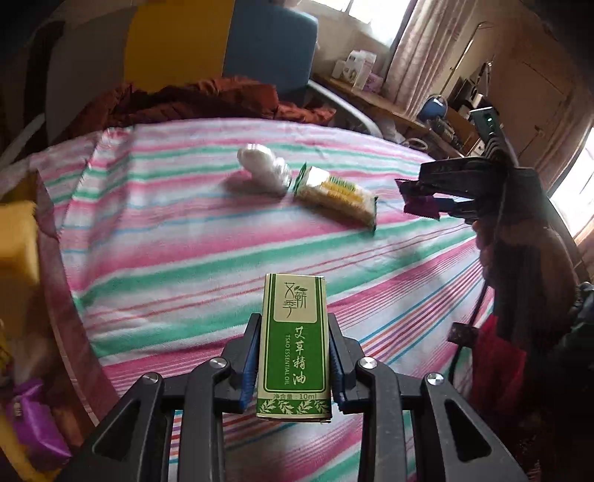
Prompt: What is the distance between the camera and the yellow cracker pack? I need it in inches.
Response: Looks like 10.2 inches.

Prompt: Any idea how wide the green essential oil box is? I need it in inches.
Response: The green essential oil box: about 1.2 inches.

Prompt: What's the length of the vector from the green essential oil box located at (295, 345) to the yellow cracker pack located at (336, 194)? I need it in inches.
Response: Around 8.2 inches, point to point.

